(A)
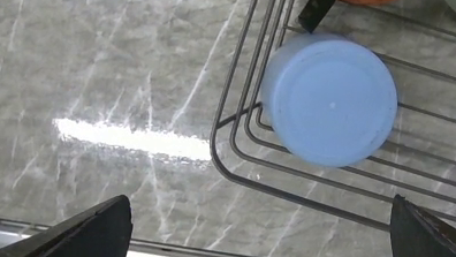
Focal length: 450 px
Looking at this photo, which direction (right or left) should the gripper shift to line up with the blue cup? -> right
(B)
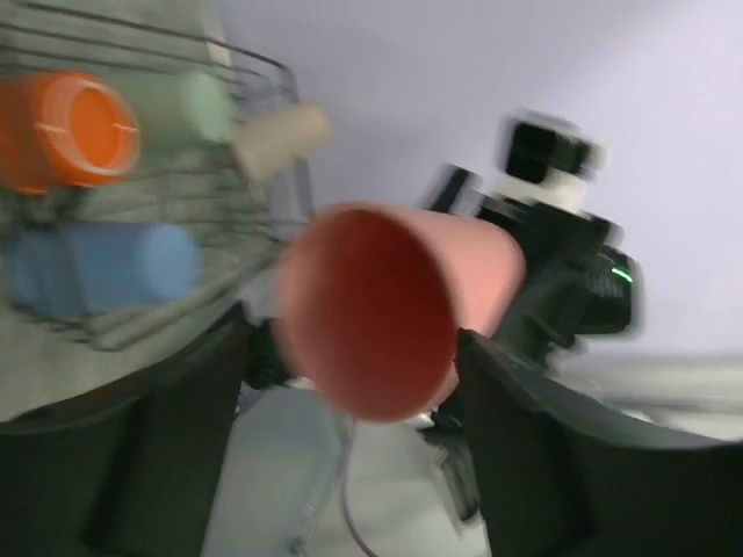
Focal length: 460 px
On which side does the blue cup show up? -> left
